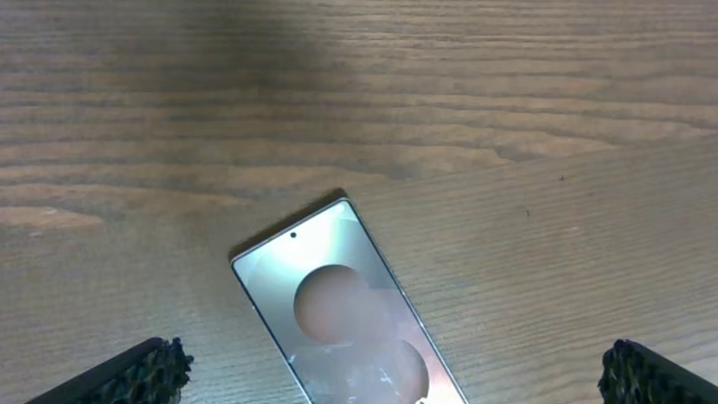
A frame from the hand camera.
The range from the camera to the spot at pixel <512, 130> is 0.306 meters.
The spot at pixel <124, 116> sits 0.258 meters from the camera.
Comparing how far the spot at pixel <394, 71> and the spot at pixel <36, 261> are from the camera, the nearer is the spot at pixel <36, 261>.
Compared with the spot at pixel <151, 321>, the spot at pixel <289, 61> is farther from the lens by 0.037 meters.
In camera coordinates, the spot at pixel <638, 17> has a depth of 0.346 meters.
